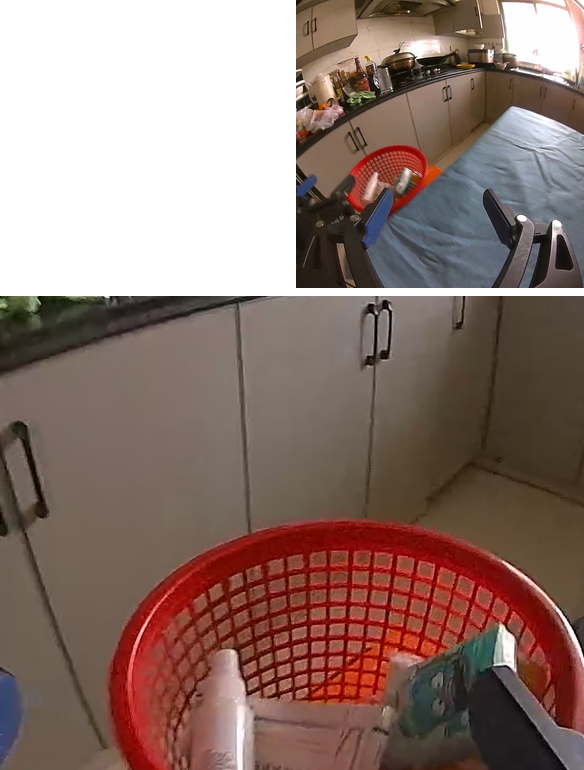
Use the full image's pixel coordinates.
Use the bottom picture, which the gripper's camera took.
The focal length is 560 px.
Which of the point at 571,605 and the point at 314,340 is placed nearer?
the point at 314,340

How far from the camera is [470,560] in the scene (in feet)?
0.957

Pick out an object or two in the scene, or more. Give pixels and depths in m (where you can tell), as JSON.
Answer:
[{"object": "red mesh basket", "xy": [345, 533]}, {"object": "cluttered black counter", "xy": [68, 332], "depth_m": 0.574}, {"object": "white bottle", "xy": [222, 739], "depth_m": 0.247}, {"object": "green-and-white carton", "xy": [444, 698], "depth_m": 0.229}, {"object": "white paper packet", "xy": [317, 761], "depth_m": 0.233}]

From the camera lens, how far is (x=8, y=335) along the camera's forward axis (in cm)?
53.9

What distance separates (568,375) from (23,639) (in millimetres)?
1616

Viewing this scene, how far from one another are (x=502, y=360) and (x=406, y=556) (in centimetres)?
158.9

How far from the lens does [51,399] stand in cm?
59.3

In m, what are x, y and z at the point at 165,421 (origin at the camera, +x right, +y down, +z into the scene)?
(-0.175, -0.155, 0.744)

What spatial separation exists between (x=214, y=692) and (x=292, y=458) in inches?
30.40

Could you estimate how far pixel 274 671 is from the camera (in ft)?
1.128

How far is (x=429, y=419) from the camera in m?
1.431

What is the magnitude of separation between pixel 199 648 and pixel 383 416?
3.333ft

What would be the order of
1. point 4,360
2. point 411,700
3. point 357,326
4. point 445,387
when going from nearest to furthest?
point 411,700 → point 4,360 → point 357,326 → point 445,387

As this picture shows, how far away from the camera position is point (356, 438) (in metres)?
1.167

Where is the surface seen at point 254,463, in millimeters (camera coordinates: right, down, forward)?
(-63, -117, 933)

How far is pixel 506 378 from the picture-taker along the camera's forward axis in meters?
1.678

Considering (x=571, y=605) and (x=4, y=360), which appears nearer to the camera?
(x=4, y=360)

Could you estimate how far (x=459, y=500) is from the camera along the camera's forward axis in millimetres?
1696
